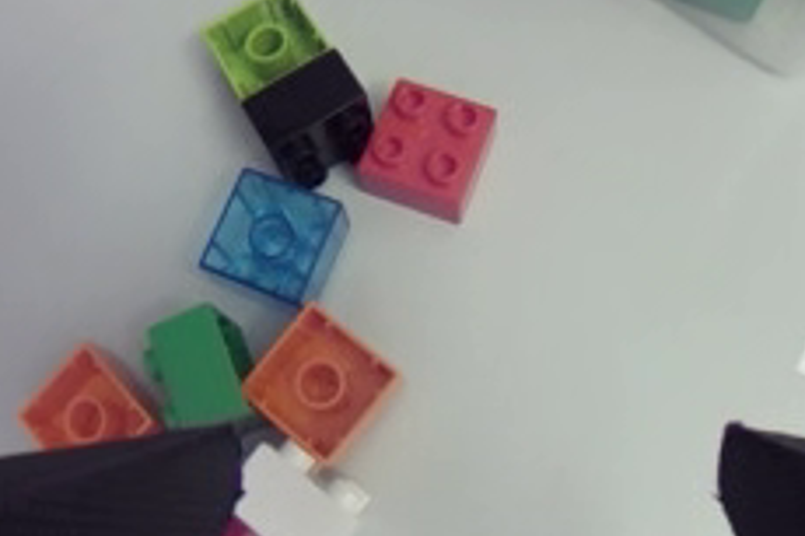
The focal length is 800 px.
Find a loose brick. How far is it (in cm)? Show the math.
Pixel: (320, 380)
Opposite edges: (271, 343), (361, 421)
Apparent span = √((361 − 271)² + (421 − 343)²) = 119 px
Actual span ≈ 3.2 cm
Distance = focal length × actual span ÷ apparent span = 800 × 3.2 ÷ 119 = 21.5 cm
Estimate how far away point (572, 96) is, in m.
0.253
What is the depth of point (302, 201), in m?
0.216
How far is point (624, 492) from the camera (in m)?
0.218
